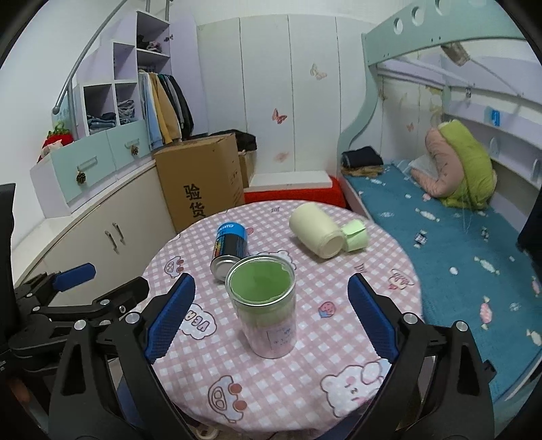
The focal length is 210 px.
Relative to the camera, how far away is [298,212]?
0.418 metres

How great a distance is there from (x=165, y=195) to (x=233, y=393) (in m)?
1.243

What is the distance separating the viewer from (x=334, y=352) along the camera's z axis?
228 mm

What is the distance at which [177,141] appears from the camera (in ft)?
4.401

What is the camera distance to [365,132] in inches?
61.71

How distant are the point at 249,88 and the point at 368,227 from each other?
152.8 centimetres

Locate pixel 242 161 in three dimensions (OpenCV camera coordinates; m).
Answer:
(-0.209, -0.405, 1.460)

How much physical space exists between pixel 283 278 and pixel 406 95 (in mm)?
2002

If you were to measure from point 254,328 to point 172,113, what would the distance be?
4.817 ft

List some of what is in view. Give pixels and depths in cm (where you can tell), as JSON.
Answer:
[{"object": "round pink checked table", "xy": [339, 338], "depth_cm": 24.5}, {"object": "clear cup", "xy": [264, 305]}]

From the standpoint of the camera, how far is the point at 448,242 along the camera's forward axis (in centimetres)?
74.1

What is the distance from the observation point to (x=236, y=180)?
1300 millimetres

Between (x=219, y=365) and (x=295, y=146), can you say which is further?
(x=295, y=146)

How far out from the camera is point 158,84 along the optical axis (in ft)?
3.443

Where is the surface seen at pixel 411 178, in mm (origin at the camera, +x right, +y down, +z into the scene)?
(1139, -322, 1400)

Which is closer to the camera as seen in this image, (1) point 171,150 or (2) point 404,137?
(1) point 171,150

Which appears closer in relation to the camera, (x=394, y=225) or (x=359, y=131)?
(x=394, y=225)

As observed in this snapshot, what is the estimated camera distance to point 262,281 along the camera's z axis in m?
0.221
